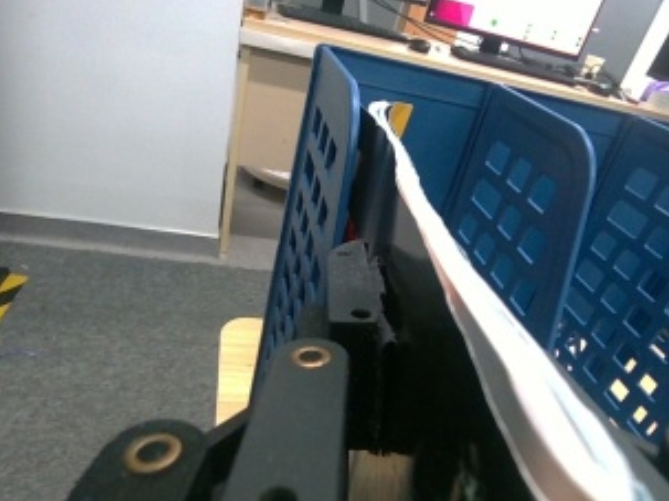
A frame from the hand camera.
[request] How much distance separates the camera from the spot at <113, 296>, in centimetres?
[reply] Around 131.9 cm
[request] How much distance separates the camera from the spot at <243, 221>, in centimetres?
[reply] Around 181.1 cm
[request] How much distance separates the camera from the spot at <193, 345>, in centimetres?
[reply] Around 123.0 cm
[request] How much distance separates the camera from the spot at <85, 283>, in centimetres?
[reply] Around 134.0 cm
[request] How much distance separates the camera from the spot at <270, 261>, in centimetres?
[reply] Around 163.8 cm
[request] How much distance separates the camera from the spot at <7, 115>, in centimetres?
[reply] Around 128.4 cm
